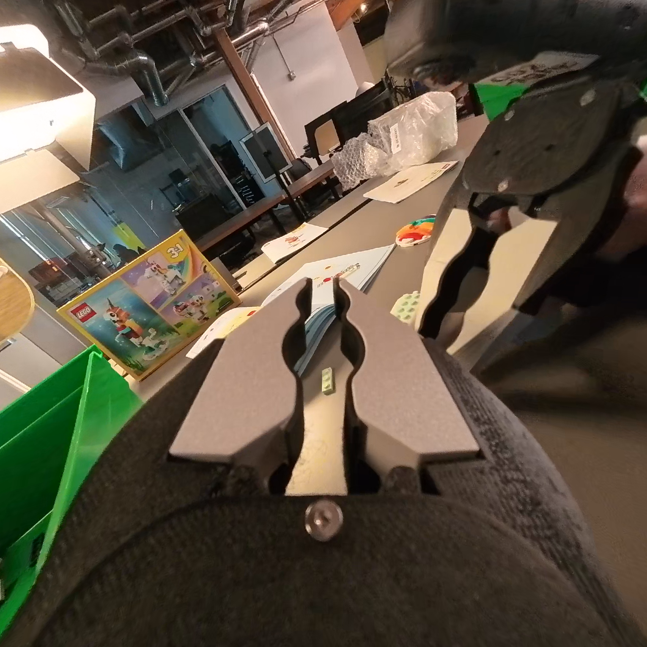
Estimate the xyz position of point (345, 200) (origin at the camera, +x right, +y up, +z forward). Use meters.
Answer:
(0.052, 0.297, 0.724)

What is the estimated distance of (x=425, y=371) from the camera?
0.277ft

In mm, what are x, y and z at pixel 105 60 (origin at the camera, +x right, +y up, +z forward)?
(-2646, 3201, 3616)

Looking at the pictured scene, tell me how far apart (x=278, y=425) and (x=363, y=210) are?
0.573 metres

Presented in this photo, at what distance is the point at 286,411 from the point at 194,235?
3419 millimetres

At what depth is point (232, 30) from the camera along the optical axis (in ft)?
14.084

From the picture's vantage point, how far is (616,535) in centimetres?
10.9

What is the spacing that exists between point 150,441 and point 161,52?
6069mm

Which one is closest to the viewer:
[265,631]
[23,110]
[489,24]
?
[265,631]

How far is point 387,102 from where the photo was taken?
1.954 meters

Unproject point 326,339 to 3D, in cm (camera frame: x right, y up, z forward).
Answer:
(0.3, -1.5, 29.6)

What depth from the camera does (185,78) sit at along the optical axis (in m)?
4.529

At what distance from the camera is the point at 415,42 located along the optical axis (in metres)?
0.105

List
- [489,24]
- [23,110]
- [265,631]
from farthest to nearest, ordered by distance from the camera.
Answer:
[23,110]
[489,24]
[265,631]

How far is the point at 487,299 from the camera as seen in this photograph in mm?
153

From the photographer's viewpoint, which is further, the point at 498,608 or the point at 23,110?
the point at 23,110

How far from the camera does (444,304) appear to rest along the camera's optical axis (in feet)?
0.628

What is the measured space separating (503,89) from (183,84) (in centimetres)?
592.4

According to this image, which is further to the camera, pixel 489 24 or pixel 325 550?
pixel 489 24

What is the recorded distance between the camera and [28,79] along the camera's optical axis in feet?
1.276

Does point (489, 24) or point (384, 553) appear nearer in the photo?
point (384, 553)

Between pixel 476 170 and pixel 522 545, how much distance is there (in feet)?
0.594

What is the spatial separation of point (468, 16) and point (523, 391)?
0.164m
